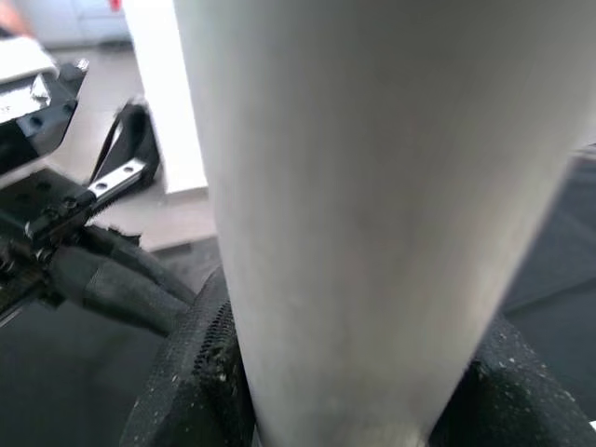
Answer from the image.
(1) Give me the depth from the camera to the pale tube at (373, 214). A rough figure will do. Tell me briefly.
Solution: Depth: 47 millimetres.
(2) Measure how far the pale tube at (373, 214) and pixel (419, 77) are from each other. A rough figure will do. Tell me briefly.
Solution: roughly 17 millimetres
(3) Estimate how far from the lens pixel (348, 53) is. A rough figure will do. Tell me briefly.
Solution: It's roughly 41 millimetres from the lens.
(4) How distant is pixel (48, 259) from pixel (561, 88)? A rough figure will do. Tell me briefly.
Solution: That's roughly 179 millimetres.
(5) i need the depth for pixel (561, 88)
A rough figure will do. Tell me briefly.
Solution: Maybe 43 millimetres.
